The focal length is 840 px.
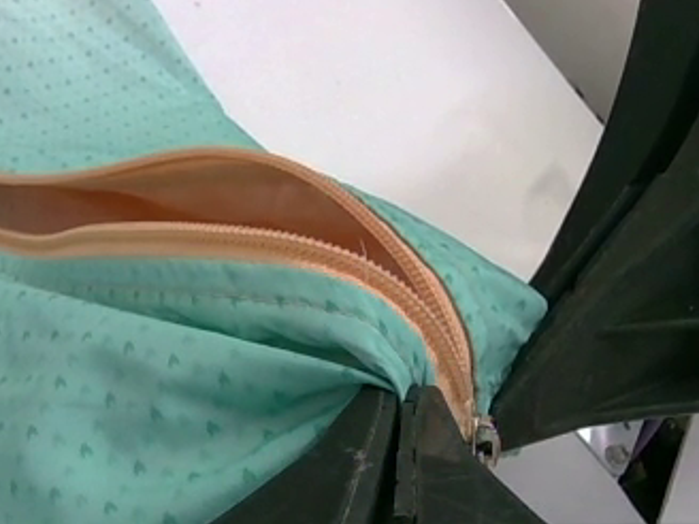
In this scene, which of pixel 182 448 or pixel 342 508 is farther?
pixel 182 448

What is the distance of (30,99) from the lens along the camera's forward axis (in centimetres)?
29.7

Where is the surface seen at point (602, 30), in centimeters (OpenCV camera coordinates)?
(20.2, -18.4, 66.6)

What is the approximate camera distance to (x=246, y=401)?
0.491ft

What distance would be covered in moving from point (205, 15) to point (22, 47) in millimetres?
128

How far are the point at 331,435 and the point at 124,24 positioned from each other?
27.9 centimetres

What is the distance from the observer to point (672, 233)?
188mm

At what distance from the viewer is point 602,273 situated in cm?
19.1

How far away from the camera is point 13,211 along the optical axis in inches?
9.23

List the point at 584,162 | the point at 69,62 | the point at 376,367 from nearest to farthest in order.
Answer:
the point at 376,367
the point at 69,62
the point at 584,162

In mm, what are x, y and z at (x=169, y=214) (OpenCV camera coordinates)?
(-40, -11, 196)

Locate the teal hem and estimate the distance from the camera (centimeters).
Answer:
(171, 405), 15.6 centimeters

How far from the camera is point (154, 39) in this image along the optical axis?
355 mm

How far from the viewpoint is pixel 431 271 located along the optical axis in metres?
0.16

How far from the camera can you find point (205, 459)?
0.496ft

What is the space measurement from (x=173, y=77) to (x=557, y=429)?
0.23 metres

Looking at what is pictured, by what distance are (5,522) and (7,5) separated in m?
0.22

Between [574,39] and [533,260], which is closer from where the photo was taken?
[533,260]
